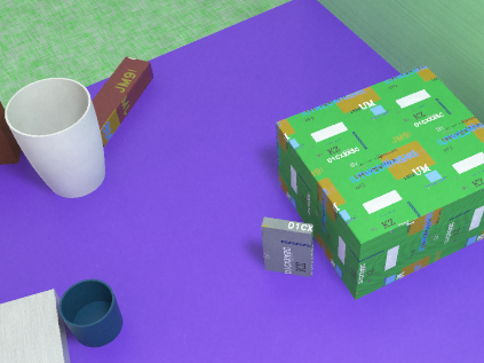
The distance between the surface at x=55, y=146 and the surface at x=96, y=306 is 6.2 inches.
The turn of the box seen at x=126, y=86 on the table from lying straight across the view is 67°.
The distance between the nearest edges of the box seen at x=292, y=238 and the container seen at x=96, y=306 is 5.6 inches.
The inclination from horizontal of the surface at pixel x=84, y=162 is 85°.
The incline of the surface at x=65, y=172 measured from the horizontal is 84°.
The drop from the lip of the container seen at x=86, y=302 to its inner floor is 1.4 inches.
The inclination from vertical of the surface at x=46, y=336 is 90°.
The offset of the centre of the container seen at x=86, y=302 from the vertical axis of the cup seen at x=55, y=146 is 7.5 inches.
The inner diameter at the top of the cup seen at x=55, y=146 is 3.1 inches.
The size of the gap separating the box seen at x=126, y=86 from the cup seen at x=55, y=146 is 0.5 inches.
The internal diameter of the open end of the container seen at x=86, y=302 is 1.8 inches.
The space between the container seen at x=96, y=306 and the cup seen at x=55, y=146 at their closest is 5.0 inches.
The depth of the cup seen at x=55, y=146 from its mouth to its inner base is 4.1 inches.
